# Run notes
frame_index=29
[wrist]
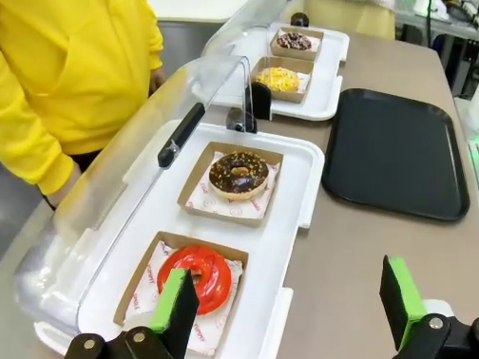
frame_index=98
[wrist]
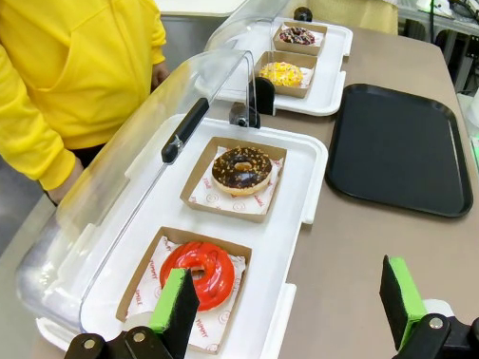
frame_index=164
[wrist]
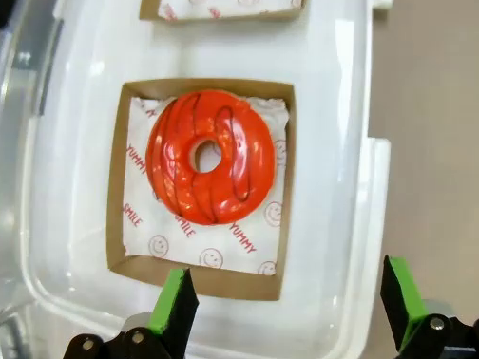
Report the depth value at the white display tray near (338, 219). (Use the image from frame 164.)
About 0.236 m

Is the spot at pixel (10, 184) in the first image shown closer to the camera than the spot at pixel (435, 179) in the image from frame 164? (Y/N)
N

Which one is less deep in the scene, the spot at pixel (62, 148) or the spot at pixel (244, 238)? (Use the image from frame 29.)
The spot at pixel (244, 238)

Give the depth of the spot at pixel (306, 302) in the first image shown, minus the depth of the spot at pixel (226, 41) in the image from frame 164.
0.156 m

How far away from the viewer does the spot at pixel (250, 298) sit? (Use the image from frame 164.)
About 0.218 m

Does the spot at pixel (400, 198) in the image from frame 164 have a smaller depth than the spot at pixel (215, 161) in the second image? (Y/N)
Y

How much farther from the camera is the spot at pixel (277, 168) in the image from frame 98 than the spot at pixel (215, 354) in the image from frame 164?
0.319 m

